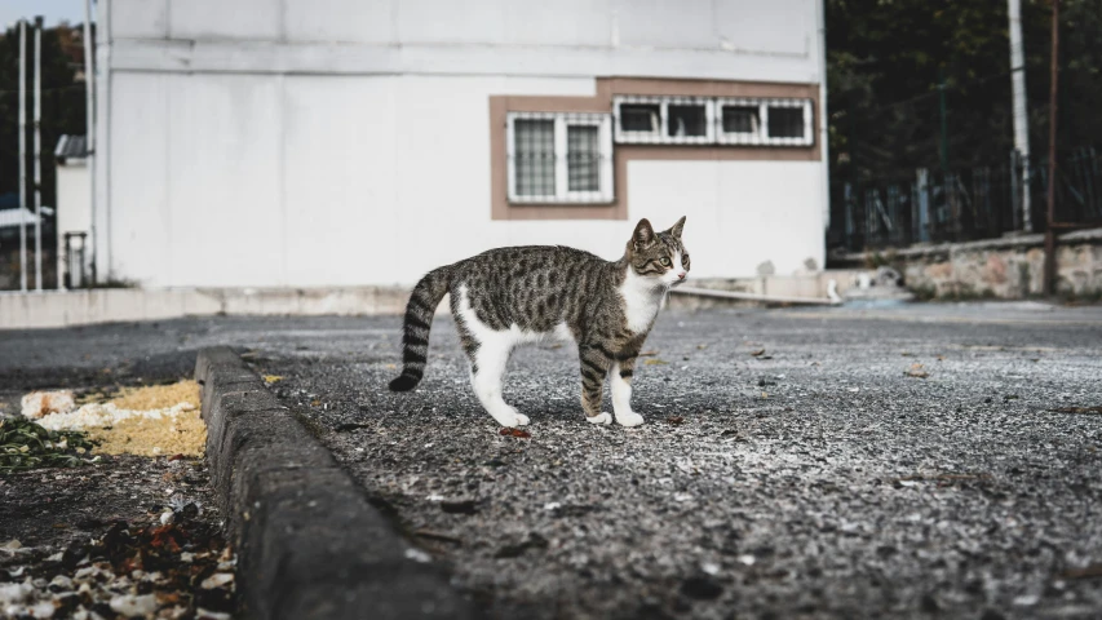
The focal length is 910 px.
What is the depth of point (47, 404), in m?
4.031
